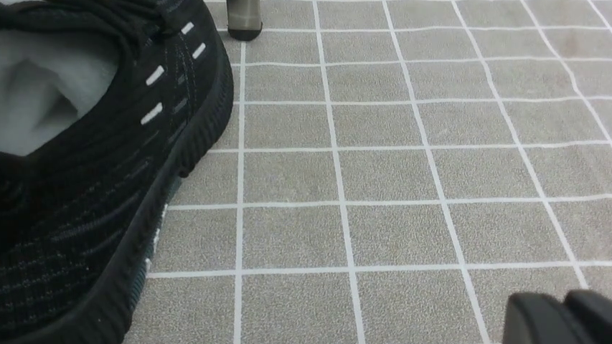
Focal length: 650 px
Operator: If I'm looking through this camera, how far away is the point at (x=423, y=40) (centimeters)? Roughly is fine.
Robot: 41 cm
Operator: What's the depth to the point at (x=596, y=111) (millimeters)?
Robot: 360 mm
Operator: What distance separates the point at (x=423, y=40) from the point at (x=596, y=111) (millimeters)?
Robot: 111 mm
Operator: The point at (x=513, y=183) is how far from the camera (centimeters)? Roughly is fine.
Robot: 31 cm
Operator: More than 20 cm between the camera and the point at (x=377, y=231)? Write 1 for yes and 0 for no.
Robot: 1
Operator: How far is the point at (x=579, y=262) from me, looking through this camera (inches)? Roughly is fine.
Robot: 11 in
